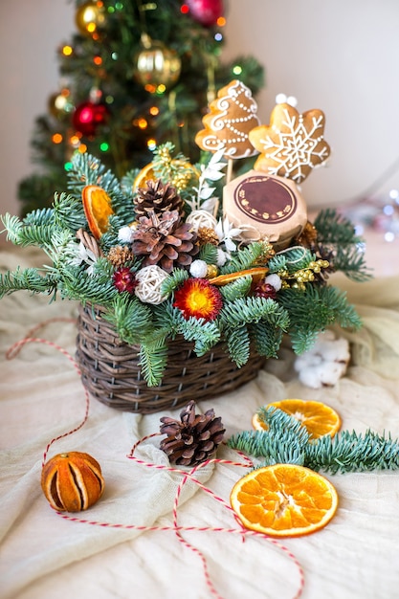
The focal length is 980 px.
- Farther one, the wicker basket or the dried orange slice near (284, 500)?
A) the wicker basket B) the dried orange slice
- A) the wicker basket
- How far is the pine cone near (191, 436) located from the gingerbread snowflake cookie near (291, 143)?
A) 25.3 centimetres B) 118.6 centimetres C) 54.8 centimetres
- A) 25.3 centimetres
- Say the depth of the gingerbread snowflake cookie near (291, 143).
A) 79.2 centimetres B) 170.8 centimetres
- A) 79.2 centimetres
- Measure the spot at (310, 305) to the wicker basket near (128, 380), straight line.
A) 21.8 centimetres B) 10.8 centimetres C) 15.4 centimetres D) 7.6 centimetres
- C) 15.4 centimetres
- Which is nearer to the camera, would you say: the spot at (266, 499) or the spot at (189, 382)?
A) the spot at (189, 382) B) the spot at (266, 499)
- B) the spot at (266, 499)
